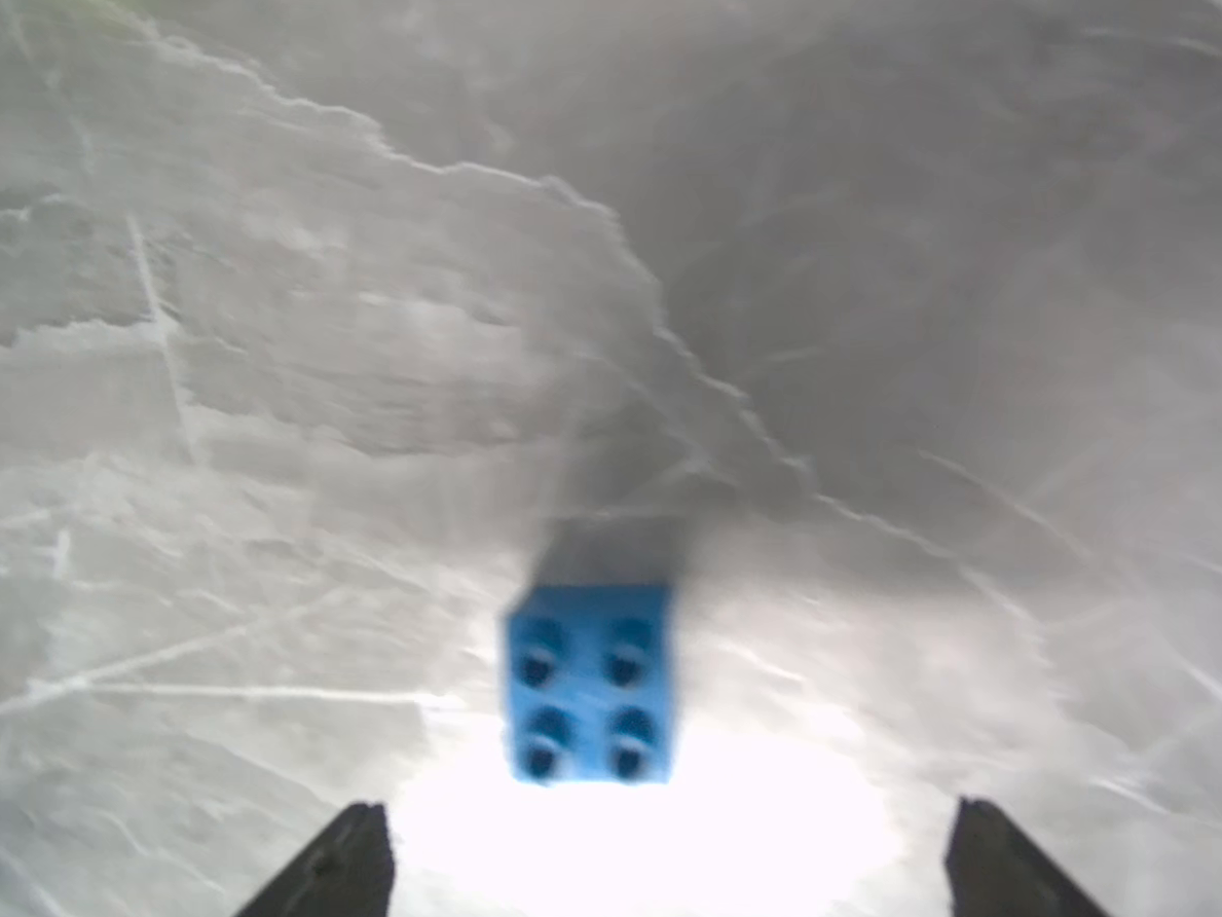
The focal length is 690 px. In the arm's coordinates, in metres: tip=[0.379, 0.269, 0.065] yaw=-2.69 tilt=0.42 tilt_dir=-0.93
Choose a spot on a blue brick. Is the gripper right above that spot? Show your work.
Blue brick: at (589, 666)
Spot straight below the gripper: (671, 730)
Offset right in the image ~ -0.014 m
Offset up in the image ~ 0.011 m
Image right, in the arm's axes = (cos(yaw), sin(yaw)) = (cos(-2.69), sin(-2.69)) = (-0.900, -0.436)
Image up, in the arm's axes = (-sin(yaw), cos(yaw)) = (0.436, -0.900)
Move = offset right * image right + offset up * image up = -0.014 * (-0.900, -0.436) + 0.011 * (0.436, -0.900) = (0.017, -0.004) m
New position = tip + move = (0.379, 0.269) + (0.017, -0.004) = (0.396, 0.265) m
Distance to move = sqrt(0.017**2 + (-0.004)**2) = 0.017 m
Lined up (within 0.02 m)? 0.017 < 0.02, so yes
